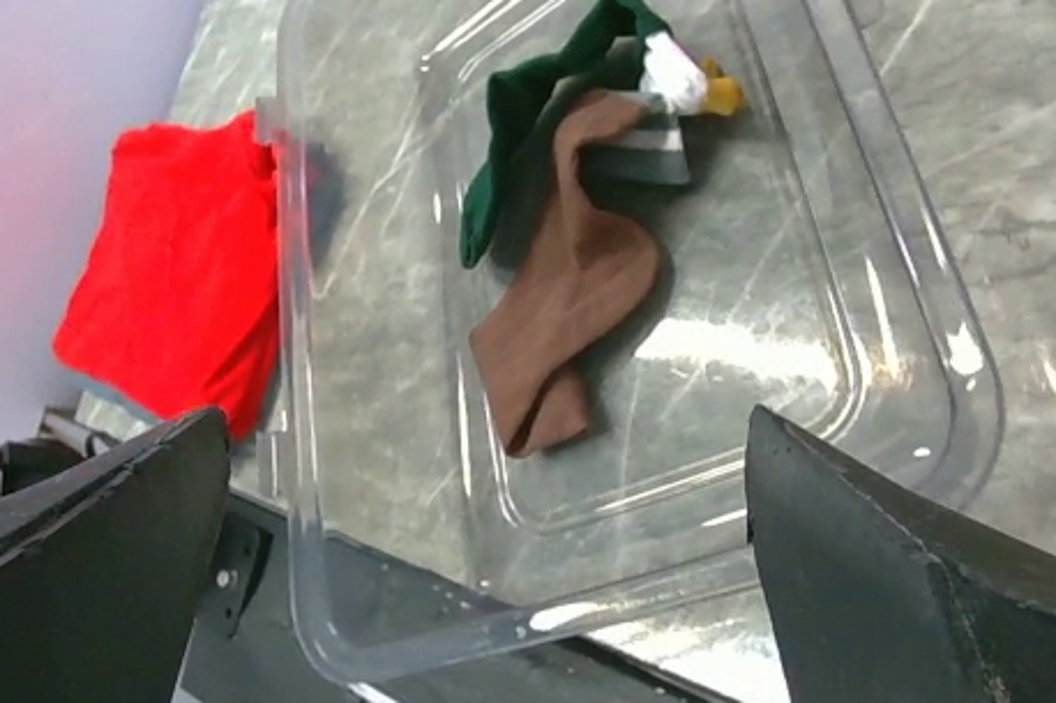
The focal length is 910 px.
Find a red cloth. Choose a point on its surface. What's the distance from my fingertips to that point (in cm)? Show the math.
Where the fingertips would meet: pixel (481, 435), depth ≈ 14.9 cm
Red cloth: pixel (169, 321), depth ≈ 65.3 cm
Forward = object depth − fingertip depth = 65.3 − 14.9 = 50.4 cm
Right of the fingertips ≈ -24.3 cm
Down from the fingertips ≈ -1.9 cm
Distance = √(forward² + right² + down²) = √(50.4² + (-24.3)² + (-1.9)²) = 56.0 cm
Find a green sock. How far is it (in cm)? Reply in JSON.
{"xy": [519, 91], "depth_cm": 48.8}
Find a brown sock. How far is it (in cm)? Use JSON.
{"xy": [591, 268], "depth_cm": 44.9}
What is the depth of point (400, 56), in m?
0.629
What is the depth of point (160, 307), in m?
0.664
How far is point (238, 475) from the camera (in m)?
0.622
